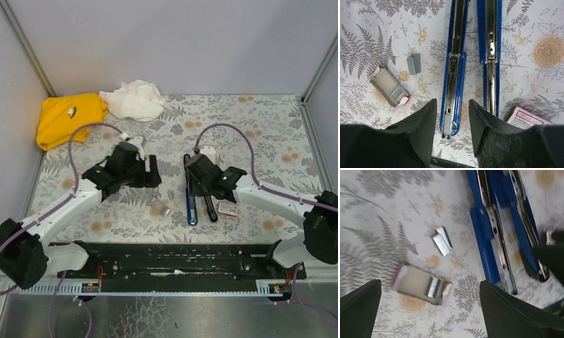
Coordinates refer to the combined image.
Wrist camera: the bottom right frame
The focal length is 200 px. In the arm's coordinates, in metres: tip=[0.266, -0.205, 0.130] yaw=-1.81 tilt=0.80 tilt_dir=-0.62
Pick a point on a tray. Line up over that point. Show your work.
Tray: at (420, 285)
Going straight down, the gripper lands at: (397, 259)
Gap right in the picture: about 0.031 m
Gap up in the picture: about -0.037 m
Picture right, in the arm's axes = (cos(yaw), sin(yaw)) = (cos(-1.81), sin(-1.81)) = (-0.237, -0.972)
Picture up, in the arm's axes = (-sin(yaw), cos(yaw)) = (0.972, -0.237)
Move = gap right * picture right + gap up * picture up = 0.031 * (-0.237, -0.972) + (-0.037) * (0.972, -0.237) = (-0.043, -0.021) m
Goal = tip + move = (0.266, -0.205) + (-0.043, -0.021) = (0.223, -0.226) m
Distance to move = sqrt((-0.043)^2 + (-0.021)^2) = 0.048 m
Lined up before the move (within 0.02 m)? 0.048 >= 0.02, so no
